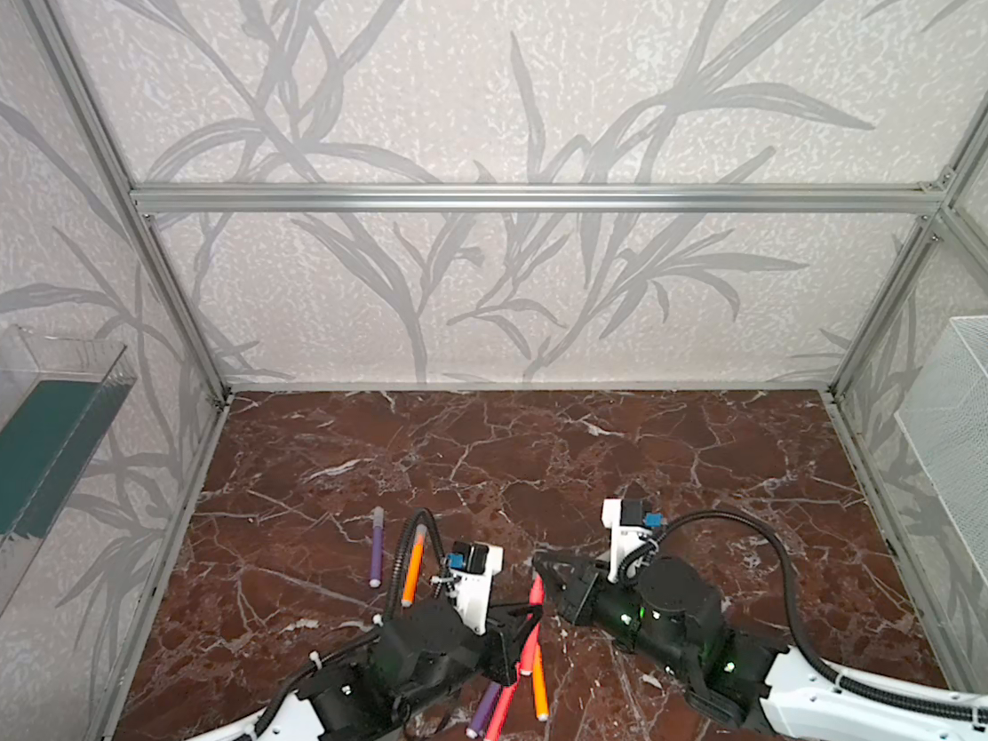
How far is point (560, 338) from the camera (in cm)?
120.1
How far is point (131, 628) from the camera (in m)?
0.989
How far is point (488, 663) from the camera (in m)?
0.682
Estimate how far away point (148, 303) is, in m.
1.055
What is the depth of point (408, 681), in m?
0.595
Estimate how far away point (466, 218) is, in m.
1.015
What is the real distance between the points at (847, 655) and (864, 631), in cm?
4.9
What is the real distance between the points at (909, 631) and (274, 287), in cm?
112.0
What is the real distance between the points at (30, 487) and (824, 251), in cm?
113.6
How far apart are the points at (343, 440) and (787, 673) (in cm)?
81.8
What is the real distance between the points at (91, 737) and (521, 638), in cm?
62.4
